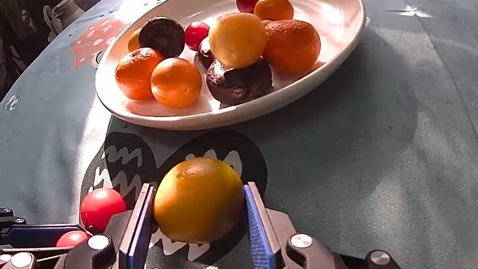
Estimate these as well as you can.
**Question:** If this photo were flipped top to bottom, would the red tomato @ [100, 205] appear to the right or left of the fruit @ [198, 201]?
**Answer:** Left

**Question:** If the fruit @ [198, 201] and the red tomato @ [100, 205] were lined up directly in front of the lens without changing how far each is from it, which would be at least partly hidden, the red tomato @ [100, 205] or the fruit @ [198, 201]?
**Answer:** The red tomato

**Question:** To approach the red tomato @ [100, 205] from the side away from the fruit @ [198, 201], do I come in from the left or right, in the camera view?
**Answer:** Left

**Question:** A scan reads the image's pixels row by row starting from the top. Which does it reach first, the orange @ [176, 78] or the fruit @ [198, 201]?
**Answer:** The orange

**Question:** If the white plate @ [322, 1] swapped spots with whatever lies at the centre of the frame, would the centre item head right or left?
**Answer:** Right

**Question:** First claim: the fruit @ [198, 201] is nearer the camera than the red tomato @ [100, 205]. Second claim: the red tomato @ [100, 205] is nearer the camera than the fruit @ [198, 201]. Which is true, the second claim or the first claim?
**Answer:** The first claim

